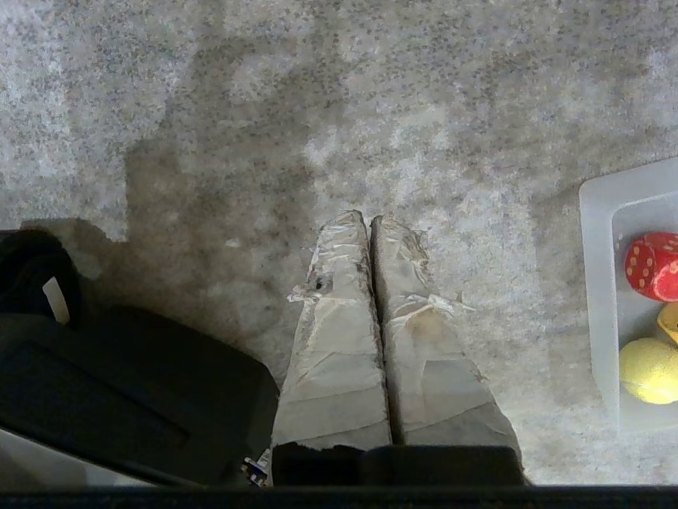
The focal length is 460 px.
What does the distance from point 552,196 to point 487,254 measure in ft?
0.258

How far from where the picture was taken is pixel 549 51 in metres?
0.366

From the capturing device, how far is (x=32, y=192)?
0.437m

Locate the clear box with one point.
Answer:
[597,297]

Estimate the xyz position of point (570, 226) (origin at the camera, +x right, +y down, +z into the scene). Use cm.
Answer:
(21.9, -2.6, 43.6)

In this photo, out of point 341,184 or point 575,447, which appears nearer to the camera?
point 341,184

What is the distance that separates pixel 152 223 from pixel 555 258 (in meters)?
0.400

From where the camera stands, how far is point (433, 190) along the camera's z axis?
42.2 centimetres

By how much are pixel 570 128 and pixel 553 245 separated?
0.370 ft

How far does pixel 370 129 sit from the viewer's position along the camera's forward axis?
1.306 feet

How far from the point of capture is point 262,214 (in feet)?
1.442

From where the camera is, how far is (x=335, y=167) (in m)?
0.416

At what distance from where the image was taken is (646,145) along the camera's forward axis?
1.309 ft

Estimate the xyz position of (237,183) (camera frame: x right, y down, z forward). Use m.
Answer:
(-0.095, -0.066, 0.426)

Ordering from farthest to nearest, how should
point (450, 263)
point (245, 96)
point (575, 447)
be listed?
point (575, 447)
point (450, 263)
point (245, 96)

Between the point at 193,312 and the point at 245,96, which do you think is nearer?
the point at 245,96

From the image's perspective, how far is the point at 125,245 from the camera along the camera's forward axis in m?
0.462

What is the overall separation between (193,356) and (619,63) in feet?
1.512
